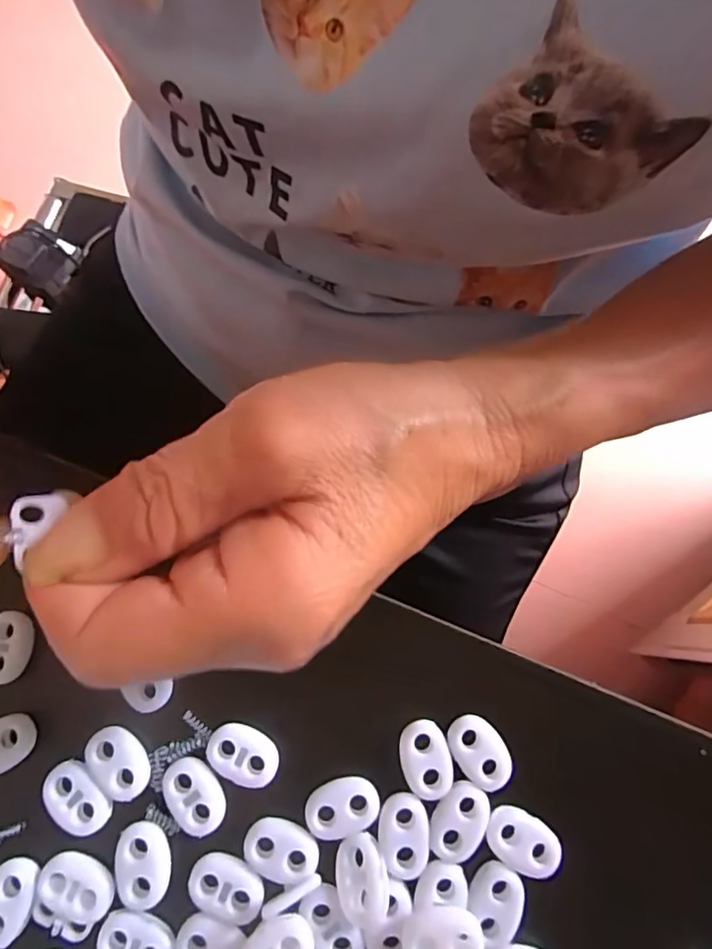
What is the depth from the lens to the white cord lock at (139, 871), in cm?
16.6
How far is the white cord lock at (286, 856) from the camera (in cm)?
16.8
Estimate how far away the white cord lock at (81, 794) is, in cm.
17.1
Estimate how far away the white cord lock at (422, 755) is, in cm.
17.3
